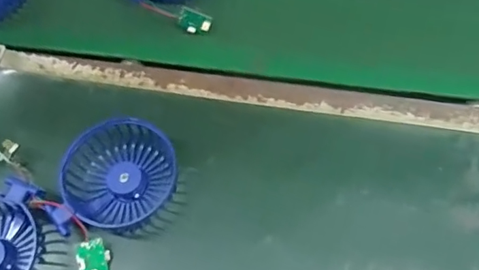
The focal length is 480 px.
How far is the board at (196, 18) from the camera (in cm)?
46.6
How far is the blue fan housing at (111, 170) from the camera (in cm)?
38.2
